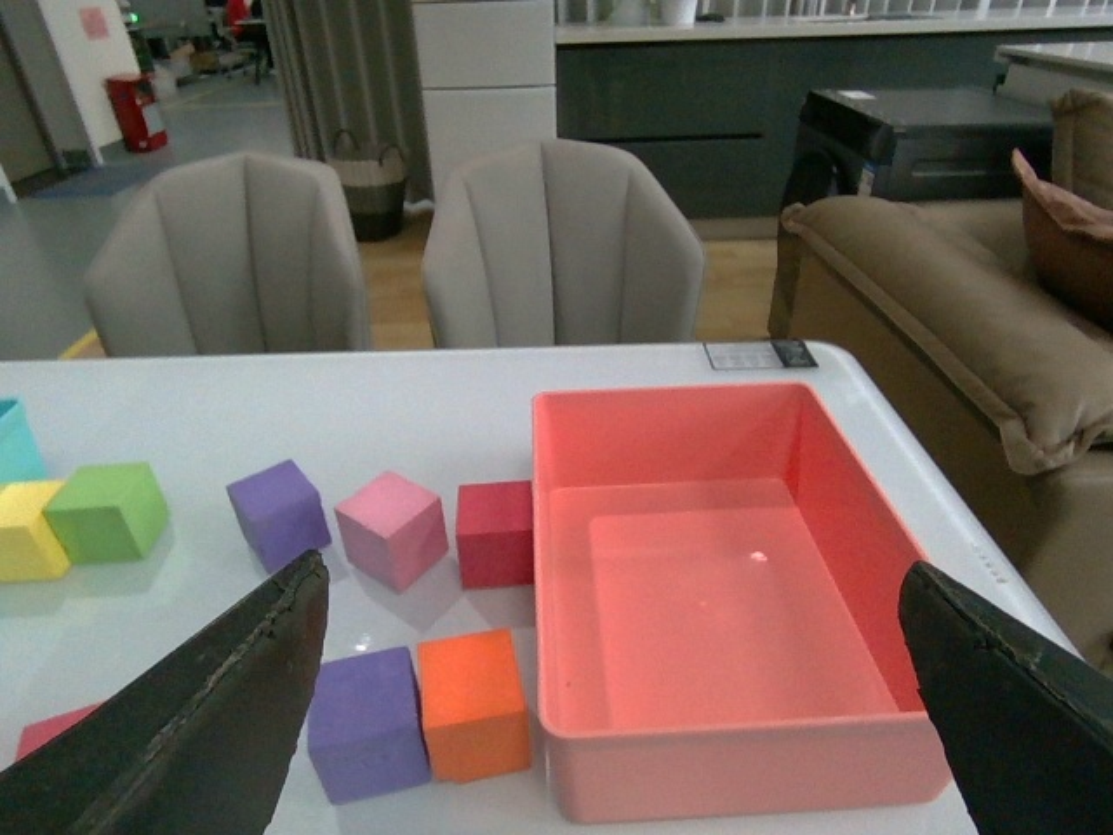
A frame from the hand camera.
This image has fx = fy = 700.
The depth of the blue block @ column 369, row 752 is 38.5 centimetres.
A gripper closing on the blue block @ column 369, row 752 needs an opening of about 5.9 centimetres.
